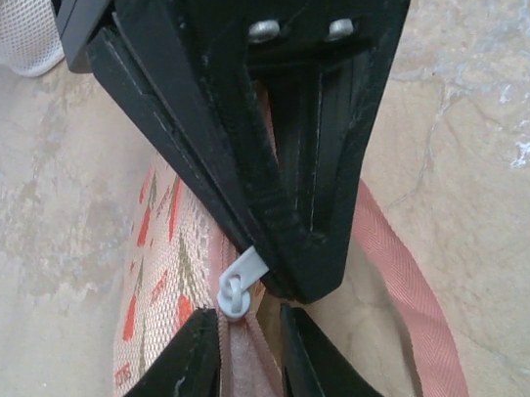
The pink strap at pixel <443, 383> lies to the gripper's right.
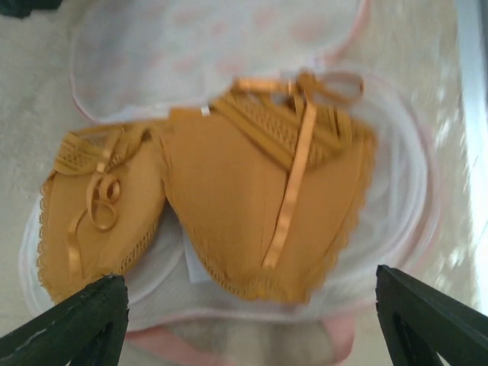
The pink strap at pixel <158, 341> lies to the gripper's left.
